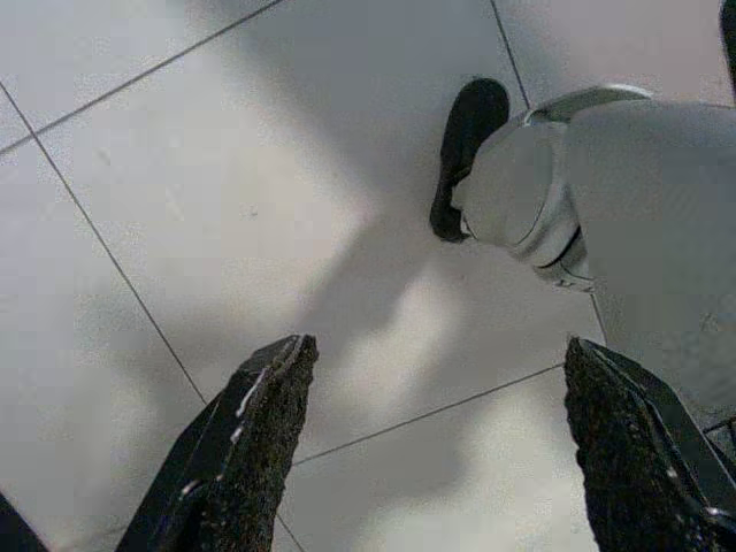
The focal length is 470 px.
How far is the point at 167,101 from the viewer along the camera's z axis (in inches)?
22.24

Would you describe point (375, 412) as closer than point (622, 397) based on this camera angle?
No

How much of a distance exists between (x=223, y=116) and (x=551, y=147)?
1.499ft

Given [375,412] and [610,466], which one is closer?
[610,466]

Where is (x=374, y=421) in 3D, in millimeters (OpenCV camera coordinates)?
(3, 207, 663)

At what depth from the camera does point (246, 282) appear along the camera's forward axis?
2.035 ft

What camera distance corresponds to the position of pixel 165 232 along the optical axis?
605 mm

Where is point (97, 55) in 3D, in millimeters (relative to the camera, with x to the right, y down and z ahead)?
(-326, -260, 553)

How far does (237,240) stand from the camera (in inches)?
23.89

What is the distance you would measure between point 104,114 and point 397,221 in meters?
0.382

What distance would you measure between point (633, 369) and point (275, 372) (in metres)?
0.070

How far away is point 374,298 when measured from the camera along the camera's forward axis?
0.621 metres

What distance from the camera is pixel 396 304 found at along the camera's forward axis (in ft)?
2.042

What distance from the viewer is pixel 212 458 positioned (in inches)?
2.86

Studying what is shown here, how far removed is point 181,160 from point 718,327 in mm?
593

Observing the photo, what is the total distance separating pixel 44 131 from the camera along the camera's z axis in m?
0.573

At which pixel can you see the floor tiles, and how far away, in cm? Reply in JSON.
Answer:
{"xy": [230, 173], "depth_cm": 58.5}

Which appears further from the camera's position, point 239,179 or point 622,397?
point 239,179
